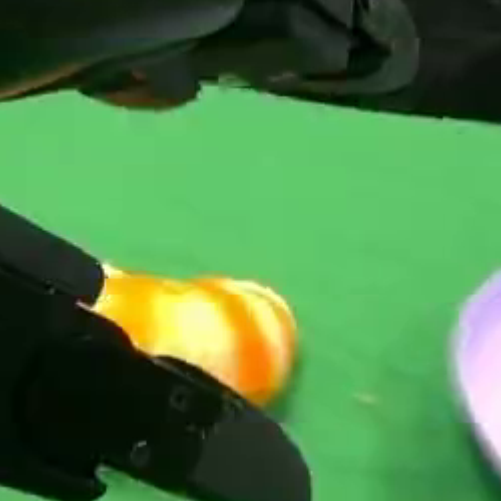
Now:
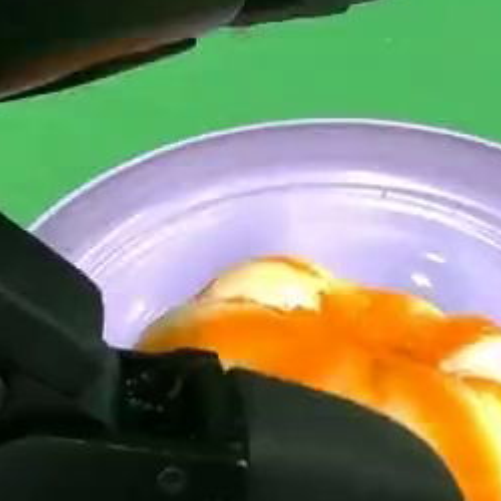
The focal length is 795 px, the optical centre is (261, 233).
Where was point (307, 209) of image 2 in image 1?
out of view
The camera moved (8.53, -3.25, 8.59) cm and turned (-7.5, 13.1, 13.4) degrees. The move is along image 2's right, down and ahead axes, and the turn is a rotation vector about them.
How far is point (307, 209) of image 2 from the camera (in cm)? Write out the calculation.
Match in image 1: out of view, so can't triangulate
Estimated depth: about 27.9 cm
